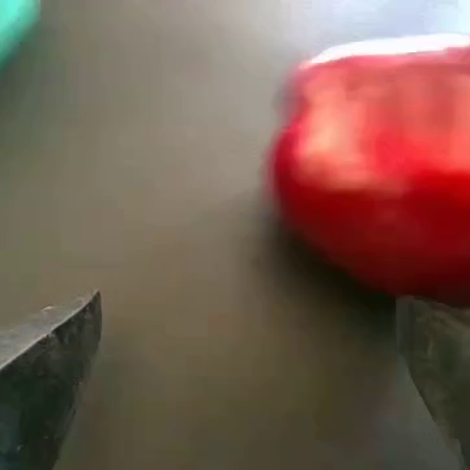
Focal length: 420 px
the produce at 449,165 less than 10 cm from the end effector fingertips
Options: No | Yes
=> Yes
